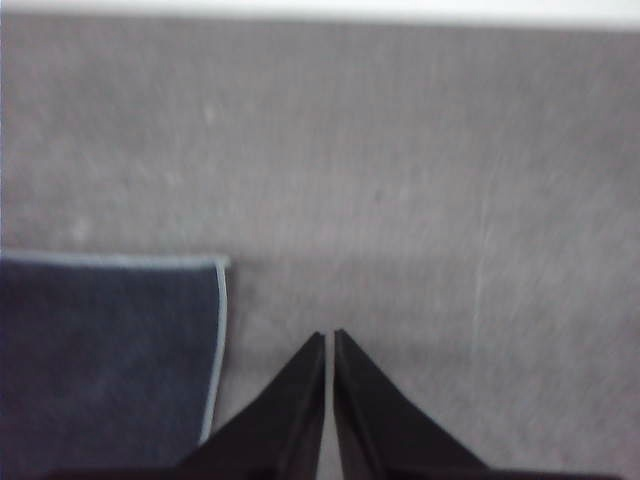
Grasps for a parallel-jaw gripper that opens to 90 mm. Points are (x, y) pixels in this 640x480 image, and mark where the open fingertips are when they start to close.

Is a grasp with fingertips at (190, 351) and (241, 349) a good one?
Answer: No

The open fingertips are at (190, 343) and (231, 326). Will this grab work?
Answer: No

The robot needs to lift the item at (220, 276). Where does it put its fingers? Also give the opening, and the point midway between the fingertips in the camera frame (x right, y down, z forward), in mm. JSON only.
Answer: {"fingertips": [[203, 304], [242, 299]], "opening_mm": 29, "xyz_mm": [-80, 48, 344]}

